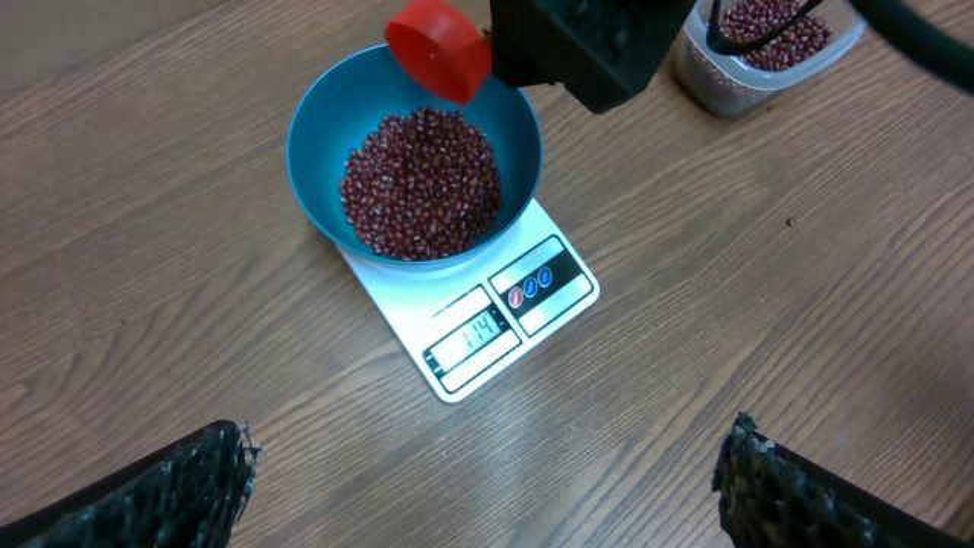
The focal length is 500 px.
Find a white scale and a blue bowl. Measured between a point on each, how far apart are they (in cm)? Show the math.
White scale: pixel (472, 312), depth ≈ 37.5 cm
Blue bowl: pixel (362, 90), depth ≈ 36.2 cm
Gap in the image plane ≈ 18.3 cm
Depth gap = 37.5 − 36.2 = 1.3 cm
Straight-line distance = √(gap in the image plane² + depth gap²) = √(18.3² + 1.3²) = 18.3 cm
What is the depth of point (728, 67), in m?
0.40
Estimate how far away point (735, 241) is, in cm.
43.0
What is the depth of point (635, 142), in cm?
45.4
